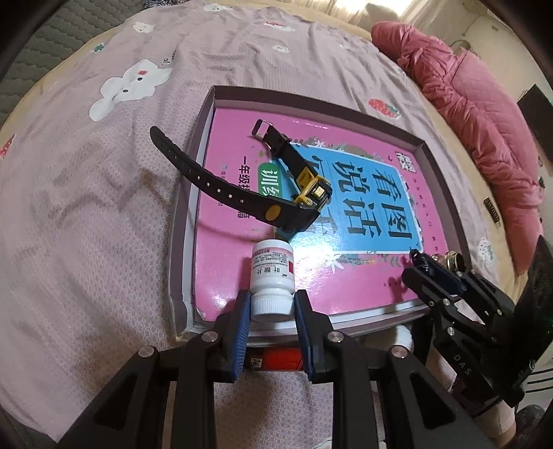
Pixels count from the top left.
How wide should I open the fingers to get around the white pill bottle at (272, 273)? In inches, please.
About 1.0 in across.
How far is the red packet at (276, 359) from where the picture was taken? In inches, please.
Looks like 5.3 in.
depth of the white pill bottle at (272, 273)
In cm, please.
About 11.8 cm.
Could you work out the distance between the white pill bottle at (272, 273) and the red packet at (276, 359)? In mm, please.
Estimated: 69 mm.
